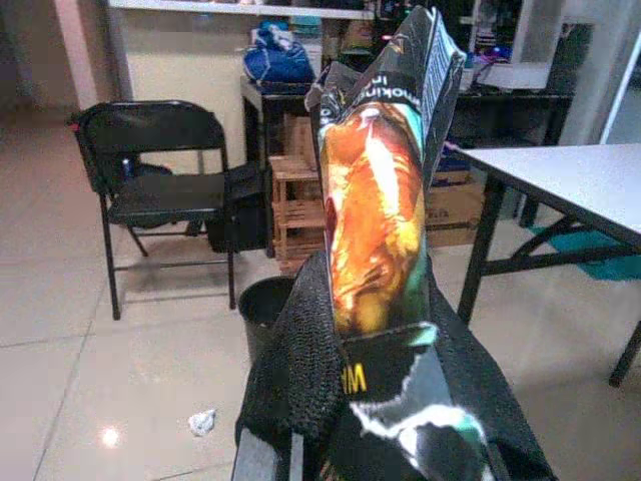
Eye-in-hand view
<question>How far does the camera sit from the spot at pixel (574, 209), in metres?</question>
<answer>around 0.577 m</answer>
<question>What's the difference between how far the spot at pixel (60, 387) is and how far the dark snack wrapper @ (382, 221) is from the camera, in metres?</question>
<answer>around 0.981 m</answer>
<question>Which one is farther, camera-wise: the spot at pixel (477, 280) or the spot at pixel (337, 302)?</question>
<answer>the spot at pixel (477, 280)</answer>
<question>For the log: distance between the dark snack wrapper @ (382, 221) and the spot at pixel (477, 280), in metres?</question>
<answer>around 0.837 m</answer>
